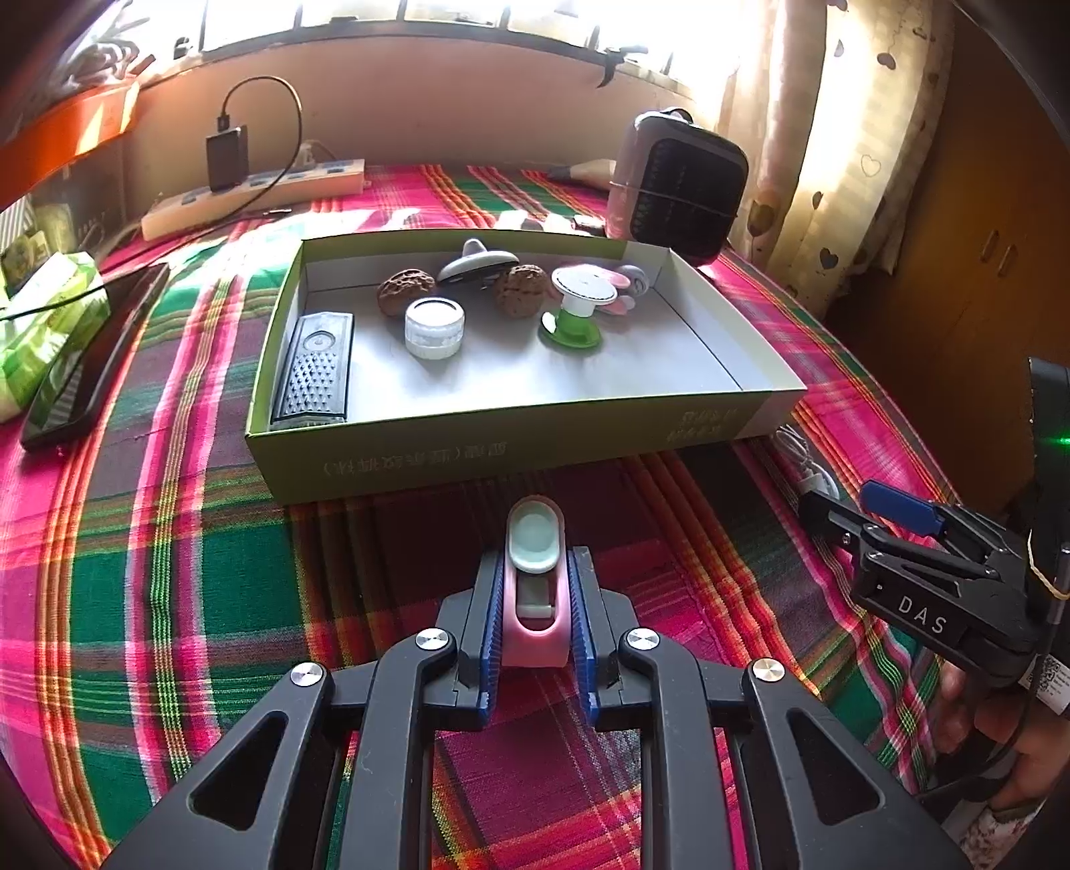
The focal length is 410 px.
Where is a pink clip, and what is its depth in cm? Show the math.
Pixel: (529, 536)
Edge pixels: (504, 581), (568, 582)
Size in the image = √((568 - 504)² + (582 - 581)²) = 64 px
Physical size ≈ 1.7 cm
Distance from the camera = focal length × physical size / size in the image = 410 × 1.7 / 64 = 10.9 cm
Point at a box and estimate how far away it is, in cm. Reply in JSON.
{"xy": [677, 373], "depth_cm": 21.7}
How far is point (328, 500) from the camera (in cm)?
12.9
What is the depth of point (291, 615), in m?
0.10
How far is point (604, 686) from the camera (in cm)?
7.0
